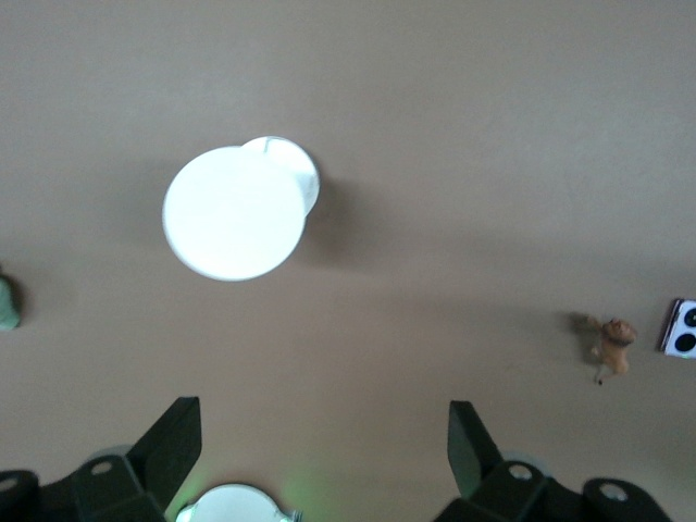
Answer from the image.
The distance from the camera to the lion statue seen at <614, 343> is 55.6 cm.
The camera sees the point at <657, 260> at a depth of 59.5 cm.
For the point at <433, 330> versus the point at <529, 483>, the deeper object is the point at <433, 330>.
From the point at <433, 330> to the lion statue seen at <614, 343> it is 23.9 cm.
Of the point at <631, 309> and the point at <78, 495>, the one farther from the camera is the point at <631, 309>.
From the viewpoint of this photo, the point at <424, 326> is 61.2 cm away.
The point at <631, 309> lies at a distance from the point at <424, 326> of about 30.4 cm.
